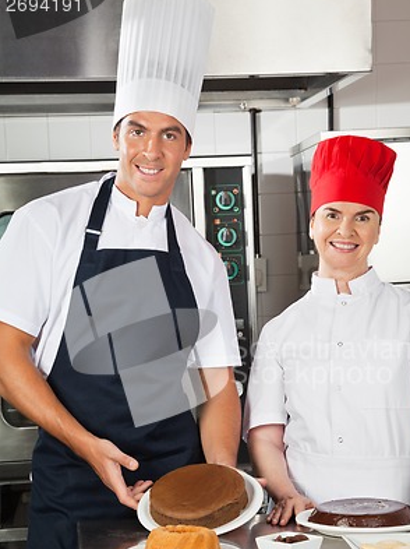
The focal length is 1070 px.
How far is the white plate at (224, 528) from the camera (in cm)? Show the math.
Endpoints: (138, 521), (264, 493)
Actual span ≈ 21.9 cm
Span in pixels = √((264 - 138)² + (521 - 493)²) = 129 px
Distance = focal length · actual span / span in pixels = 1070 · 21.9 / 129 = 181.7 cm
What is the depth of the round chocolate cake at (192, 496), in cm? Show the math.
Endpoints: (149, 496), (248, 496)
Actual span ≈ 16.3 cm
Span in pixels = 248 - 149 = 99 px
Distance = focal length · actual span / span in pixels = 1070 · 16.3 / 99 = 176.2 cm
